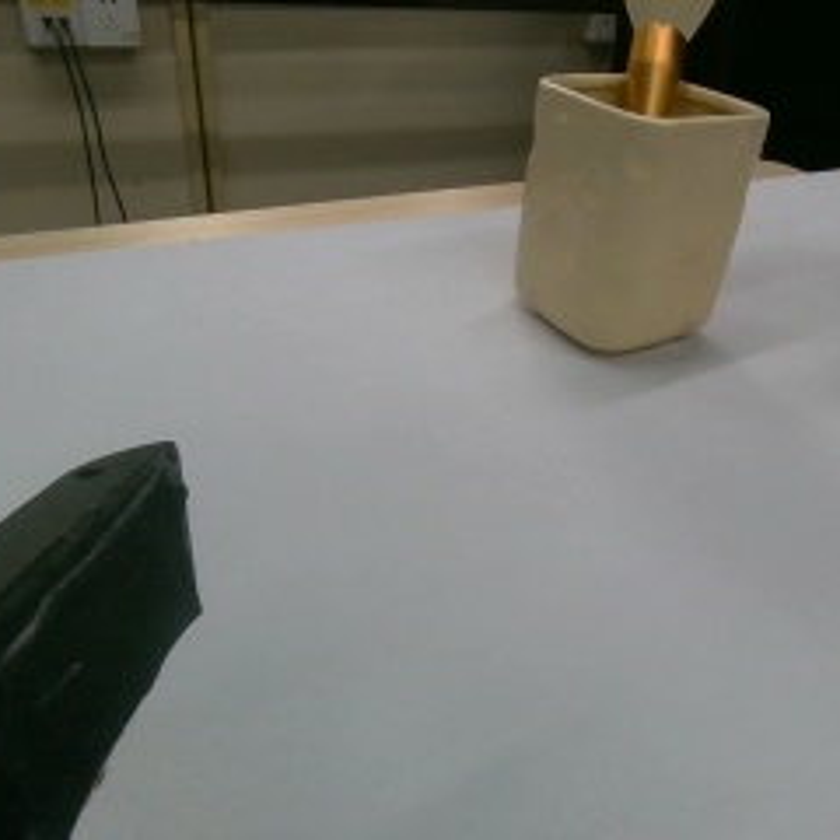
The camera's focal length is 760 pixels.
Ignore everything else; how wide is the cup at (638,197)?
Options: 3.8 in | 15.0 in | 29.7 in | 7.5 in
3.8 in
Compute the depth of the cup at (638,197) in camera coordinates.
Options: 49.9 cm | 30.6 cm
30.6 cm
